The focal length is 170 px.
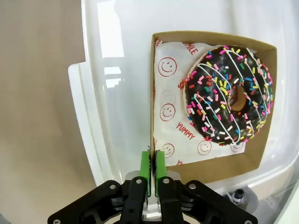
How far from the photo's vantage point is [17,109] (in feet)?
0.499

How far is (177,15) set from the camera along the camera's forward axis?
0.463 feet

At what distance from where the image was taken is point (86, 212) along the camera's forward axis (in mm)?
82

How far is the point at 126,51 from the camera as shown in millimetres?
145

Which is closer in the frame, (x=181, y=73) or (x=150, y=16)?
(x=150, y=16)

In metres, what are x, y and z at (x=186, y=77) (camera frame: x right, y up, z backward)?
(0.033, 0.035, -0.148)

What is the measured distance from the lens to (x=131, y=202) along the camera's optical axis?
8.8cm

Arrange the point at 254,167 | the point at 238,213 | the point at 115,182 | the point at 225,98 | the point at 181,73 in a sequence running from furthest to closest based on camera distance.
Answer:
the point at 254,167, the point at 181,73, the point at 225,98, the point at 115,182, the point at 238,213

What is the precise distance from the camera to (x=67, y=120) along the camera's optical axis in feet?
0.539

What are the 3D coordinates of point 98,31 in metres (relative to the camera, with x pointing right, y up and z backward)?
(-0.045, 0.073, -0.130)

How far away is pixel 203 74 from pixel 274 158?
20.6 centimetres

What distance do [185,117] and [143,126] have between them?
4.5 cm

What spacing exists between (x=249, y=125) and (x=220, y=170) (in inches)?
2.76

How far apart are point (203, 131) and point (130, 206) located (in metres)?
0.092

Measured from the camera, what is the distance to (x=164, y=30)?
0.144m

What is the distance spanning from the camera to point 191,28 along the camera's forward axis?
146 mm

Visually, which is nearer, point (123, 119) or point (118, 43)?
point (118, 43)

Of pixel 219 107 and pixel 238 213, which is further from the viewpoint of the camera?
pixel 219 107

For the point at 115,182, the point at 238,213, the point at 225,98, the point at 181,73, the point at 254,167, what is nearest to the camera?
the point at 238,213

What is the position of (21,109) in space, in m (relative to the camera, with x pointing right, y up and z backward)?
(-0.144, 0.006, -0.153)

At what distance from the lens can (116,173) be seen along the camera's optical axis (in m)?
0.176

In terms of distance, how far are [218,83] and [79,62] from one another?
0.417ft

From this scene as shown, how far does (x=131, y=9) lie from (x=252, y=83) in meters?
0.128
